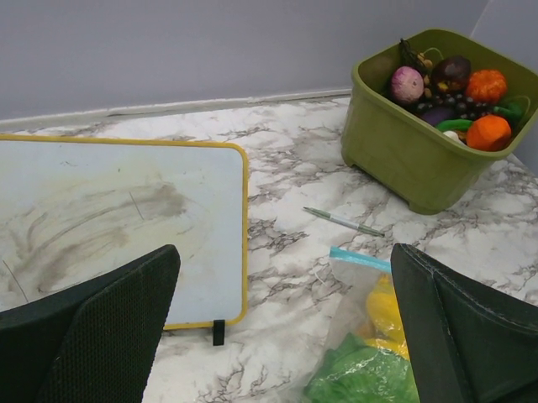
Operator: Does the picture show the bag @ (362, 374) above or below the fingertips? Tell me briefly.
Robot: In the picture, the bag @ (362, 374) is below the fingertips.
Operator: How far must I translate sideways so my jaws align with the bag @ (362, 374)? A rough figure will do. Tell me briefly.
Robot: Close to 6 cm to the right.
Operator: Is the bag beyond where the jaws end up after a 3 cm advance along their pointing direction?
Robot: Nope
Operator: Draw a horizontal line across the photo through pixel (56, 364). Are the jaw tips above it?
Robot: Yep.
